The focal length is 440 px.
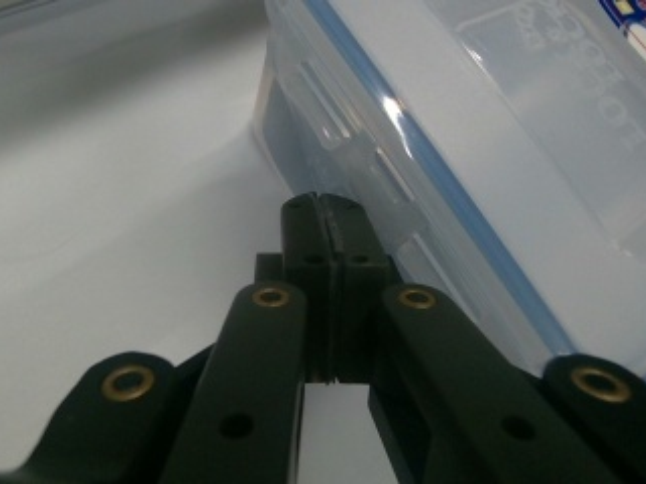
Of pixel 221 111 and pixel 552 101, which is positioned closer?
pixel 221 111

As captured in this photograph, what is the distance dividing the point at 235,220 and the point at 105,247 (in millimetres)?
39

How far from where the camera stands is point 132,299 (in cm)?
12.1

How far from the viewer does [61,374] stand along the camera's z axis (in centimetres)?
11.0

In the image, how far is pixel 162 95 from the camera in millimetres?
145

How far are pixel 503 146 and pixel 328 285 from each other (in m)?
0.130

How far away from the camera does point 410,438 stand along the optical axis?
0.228 feet

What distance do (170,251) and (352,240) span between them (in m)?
0.063

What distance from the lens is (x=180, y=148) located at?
0.141m

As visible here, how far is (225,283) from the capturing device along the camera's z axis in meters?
0.131

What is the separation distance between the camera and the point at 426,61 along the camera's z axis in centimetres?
18.4

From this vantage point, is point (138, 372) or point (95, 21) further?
point (95, 21)

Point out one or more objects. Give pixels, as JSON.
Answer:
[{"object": "container", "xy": [515, 152]}]

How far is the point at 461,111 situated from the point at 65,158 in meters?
0.148

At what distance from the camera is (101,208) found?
12.7 cm

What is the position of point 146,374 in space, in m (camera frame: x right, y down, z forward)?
(-0.025, 0.019, 0.060)

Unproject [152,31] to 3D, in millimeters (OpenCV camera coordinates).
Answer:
(-61, -76, 152)

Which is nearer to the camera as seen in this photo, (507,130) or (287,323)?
(287,323)
